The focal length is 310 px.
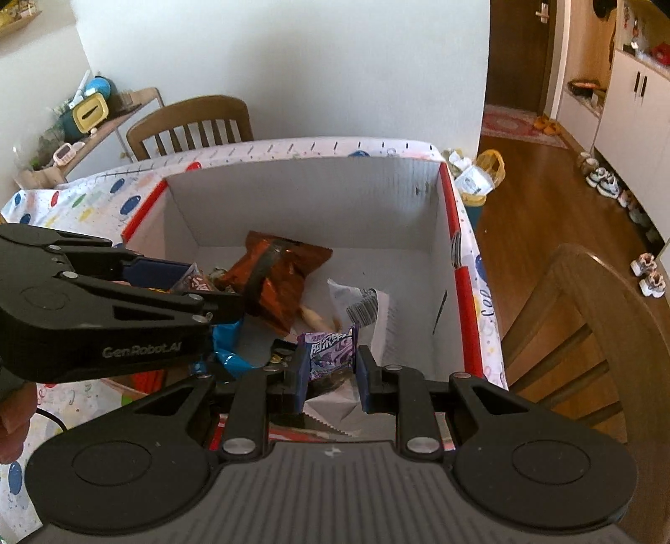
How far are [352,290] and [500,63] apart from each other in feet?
8.669

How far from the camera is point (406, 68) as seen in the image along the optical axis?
85.7 centimetres

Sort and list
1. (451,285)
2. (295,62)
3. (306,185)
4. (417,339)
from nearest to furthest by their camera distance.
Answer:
(451,285), (417,339), (306,185), (295,62)

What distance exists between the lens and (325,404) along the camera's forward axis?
0.190 metres

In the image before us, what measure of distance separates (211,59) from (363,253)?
42.34 inches

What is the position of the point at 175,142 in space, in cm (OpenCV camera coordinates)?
(-48.9, -43.1, 82.5)

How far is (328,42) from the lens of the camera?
2.692 feet

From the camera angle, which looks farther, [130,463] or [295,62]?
[295,62]

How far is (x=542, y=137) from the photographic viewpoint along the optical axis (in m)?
1.824

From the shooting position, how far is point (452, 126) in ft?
3.292

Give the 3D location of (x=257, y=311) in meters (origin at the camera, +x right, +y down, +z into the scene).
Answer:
(-0.060, 0.025, 0.250)

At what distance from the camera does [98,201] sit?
49.6cm

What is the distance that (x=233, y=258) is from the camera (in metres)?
0.333

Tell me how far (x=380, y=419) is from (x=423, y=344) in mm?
75

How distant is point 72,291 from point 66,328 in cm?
2.8

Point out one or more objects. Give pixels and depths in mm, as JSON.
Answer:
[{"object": "barcode", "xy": [362, 308], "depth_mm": 237}, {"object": "orange-brown snack bag", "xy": [279, 278], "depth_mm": 256}, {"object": "wooden chair", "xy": [189, 126], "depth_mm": 794}, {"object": "purple candy packet", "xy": [330, 350], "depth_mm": 138}]

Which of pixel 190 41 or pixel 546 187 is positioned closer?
pixel 190 41

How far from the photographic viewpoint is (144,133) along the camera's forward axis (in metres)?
0.758
